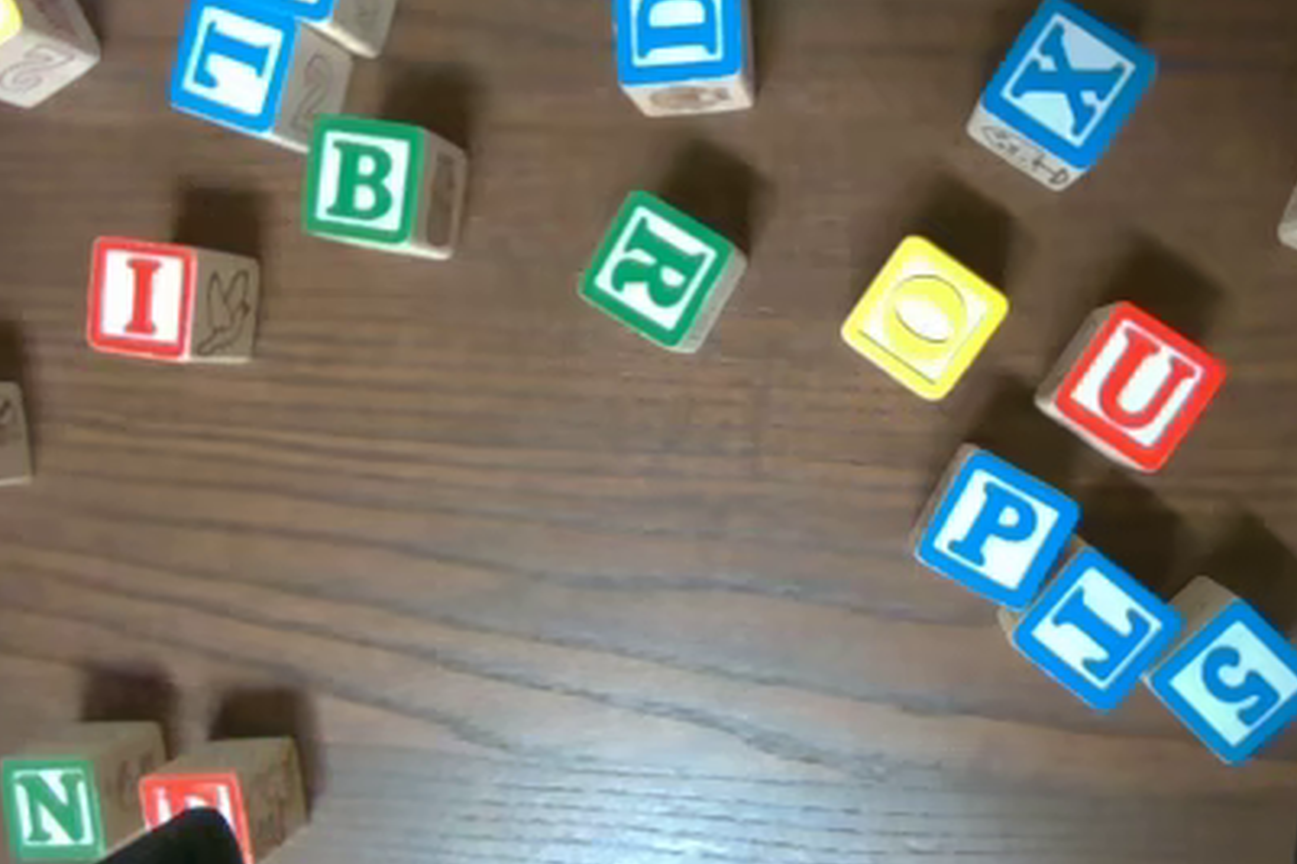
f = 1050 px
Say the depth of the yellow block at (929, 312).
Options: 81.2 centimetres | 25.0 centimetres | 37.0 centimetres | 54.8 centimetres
25.0 centimetres
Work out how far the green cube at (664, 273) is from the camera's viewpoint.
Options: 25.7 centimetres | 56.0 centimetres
25.7 centimetres
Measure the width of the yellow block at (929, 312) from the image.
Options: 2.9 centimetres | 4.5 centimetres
2.9 centimetres
